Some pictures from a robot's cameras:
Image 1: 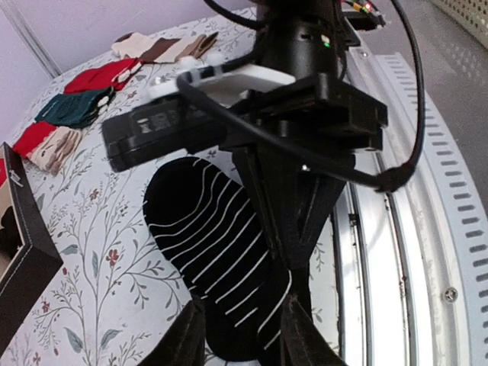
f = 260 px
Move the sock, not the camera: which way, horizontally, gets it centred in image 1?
Right
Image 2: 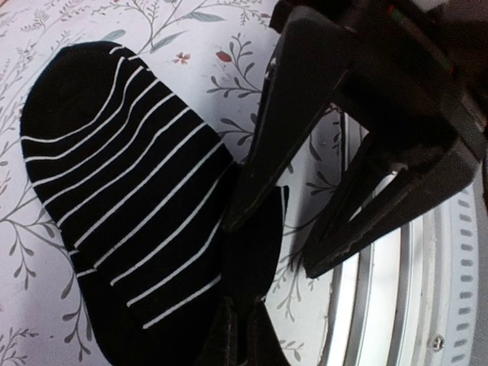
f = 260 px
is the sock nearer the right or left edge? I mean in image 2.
Left
